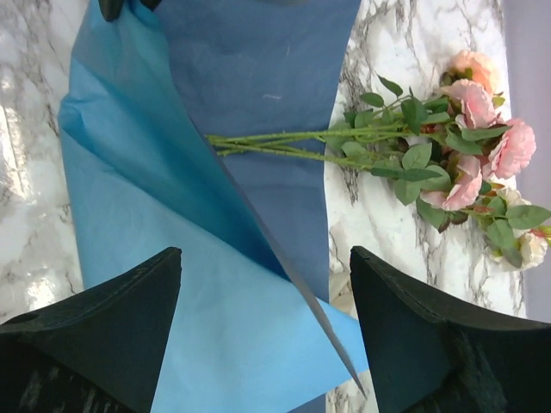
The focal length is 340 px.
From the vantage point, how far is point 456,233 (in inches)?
19.63

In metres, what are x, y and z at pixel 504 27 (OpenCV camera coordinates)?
(0.365, -0.292, 0.538)

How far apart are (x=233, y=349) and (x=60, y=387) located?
0.248m

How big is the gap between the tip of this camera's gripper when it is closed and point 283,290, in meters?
0.168

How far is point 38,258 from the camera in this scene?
11.63 inches

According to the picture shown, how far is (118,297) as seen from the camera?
0.295ft

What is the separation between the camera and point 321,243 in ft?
1.304

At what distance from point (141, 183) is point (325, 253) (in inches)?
8.54

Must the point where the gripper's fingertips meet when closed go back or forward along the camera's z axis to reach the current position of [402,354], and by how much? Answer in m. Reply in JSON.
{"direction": "back", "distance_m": 0.065}

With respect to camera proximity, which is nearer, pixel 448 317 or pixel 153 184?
pixel 448 317

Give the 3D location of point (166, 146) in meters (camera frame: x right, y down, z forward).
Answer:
(-0.105, -0.058, 0.317)

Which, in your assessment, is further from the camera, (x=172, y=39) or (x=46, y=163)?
(x=172, y=39)

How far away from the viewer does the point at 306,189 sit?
39.6 centimetres

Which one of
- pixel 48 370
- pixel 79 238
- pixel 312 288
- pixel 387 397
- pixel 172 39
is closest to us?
pixel 48 370

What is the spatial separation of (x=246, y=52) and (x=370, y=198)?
0.754 feet

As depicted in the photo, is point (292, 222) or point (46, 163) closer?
point (46, 163)

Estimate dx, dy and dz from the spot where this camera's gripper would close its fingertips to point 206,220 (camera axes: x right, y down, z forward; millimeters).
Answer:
(-60, -8, 165)

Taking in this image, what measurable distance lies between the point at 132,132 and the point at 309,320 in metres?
0.242

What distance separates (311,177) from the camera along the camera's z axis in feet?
1.310

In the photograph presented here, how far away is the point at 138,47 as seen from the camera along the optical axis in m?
0.167

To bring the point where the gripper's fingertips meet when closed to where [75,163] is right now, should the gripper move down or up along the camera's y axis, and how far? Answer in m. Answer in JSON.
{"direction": "up", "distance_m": 0.057}

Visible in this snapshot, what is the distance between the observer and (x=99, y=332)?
8.0 centimetres

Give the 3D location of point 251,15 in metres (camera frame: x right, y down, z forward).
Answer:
(-0.029, -0.212, 0.369)

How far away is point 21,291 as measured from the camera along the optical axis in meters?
0.291

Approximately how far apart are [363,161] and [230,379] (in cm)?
26.6

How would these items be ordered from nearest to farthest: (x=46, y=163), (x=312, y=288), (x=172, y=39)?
(x=46, y=163), (x=172, y=39), (x=312, y=288)

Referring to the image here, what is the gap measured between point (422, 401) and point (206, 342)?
24.9 cm
